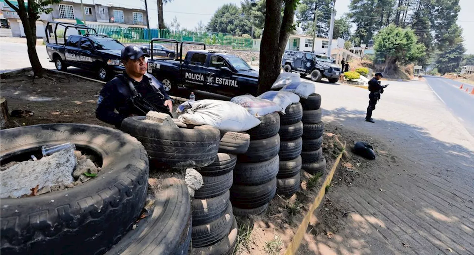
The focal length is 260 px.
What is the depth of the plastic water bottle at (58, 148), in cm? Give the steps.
Edges: (41, 151), (74, 144)
Real size ≈ 21.2 cm
Apparent size = √((74 - 41)² + (151 - 144)²) = 34 px
Distance = focal length · real size / apparent size = 260 · 21.2 / 34 = 162.1 cm
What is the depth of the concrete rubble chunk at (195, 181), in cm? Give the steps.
Edges: (186, 169), (194, 196)
Real size ≈ 23.8 cm
Apparent size = √((194 - 186)² + (196 - 169)²) = 28 px
Distance = focal length · real size / apparent size = 260 · 23.8 / 28 = 221.0 cm
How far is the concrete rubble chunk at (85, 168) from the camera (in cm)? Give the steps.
Edges: (73, 171), (98, 171)
Real size ≈ 14.0 cm
Apparent size = 98 - 73 = 25 px
Distance = focal length · real size / apparent size = 260 · 14.0 / 25 = 145.6 cm
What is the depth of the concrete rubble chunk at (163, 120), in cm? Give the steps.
Edges: (145, 118), (176, 125)
Real size ≈ 24.9 cm
Apparent size = √((176 - 145)² + (125 - 118)²) = 32 px
Distance = focal length · real size / apparent size = 260 · 24.9 / 32 = 202.3 cm
